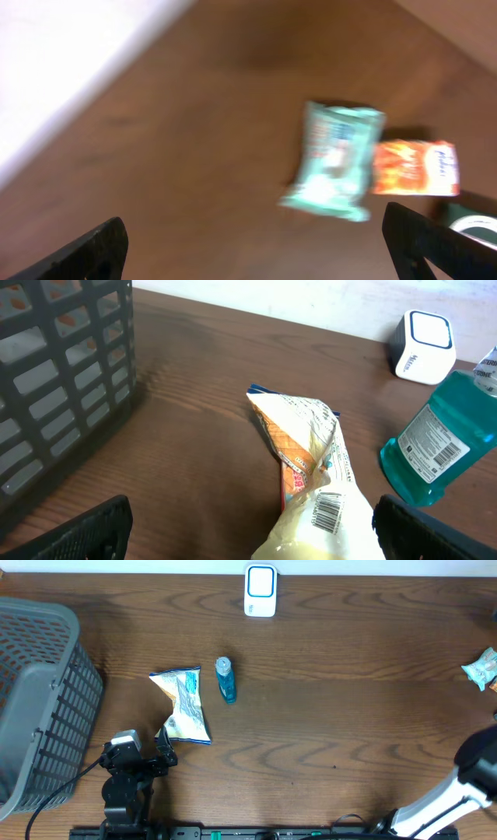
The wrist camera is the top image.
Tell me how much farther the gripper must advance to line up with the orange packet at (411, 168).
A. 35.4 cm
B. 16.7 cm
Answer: B
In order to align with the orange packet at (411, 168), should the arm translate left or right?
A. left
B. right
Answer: B
